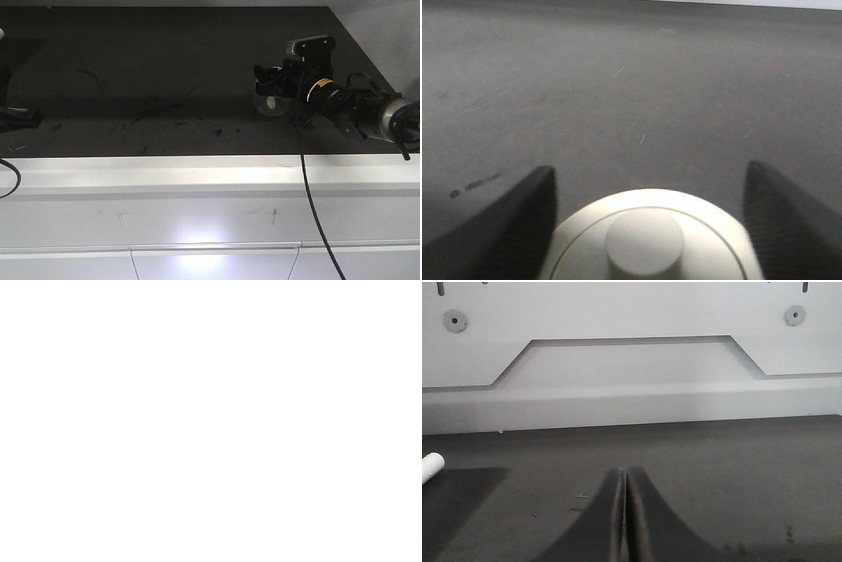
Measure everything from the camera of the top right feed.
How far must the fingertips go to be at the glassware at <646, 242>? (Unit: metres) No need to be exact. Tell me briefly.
That's about 0.03 m.
